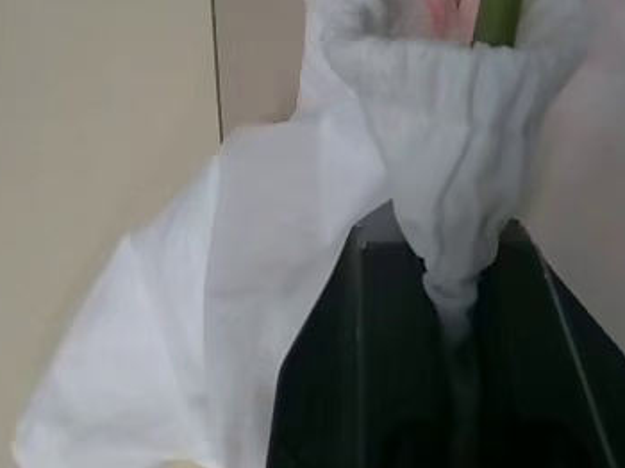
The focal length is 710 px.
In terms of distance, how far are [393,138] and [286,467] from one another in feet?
0.102

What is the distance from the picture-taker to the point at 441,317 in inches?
2.70

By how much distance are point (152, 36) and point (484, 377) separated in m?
0.284

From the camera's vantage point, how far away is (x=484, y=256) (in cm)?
6.8

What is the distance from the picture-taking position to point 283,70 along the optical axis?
27.7cm

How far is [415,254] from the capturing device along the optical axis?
0.068m

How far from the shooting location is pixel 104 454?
0.281 meters

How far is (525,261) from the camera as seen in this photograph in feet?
0.222

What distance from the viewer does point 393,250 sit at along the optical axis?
0.069m

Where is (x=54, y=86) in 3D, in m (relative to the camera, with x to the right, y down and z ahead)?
(-0.127, -0.073, 0.350)

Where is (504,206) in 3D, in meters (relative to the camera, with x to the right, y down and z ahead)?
(0.019, -0.003, 0.067)

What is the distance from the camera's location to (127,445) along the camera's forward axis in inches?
10.81

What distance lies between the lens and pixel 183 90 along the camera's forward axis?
0.991 feet

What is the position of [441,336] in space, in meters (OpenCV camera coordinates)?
(0.013, 0.010, 0.069)
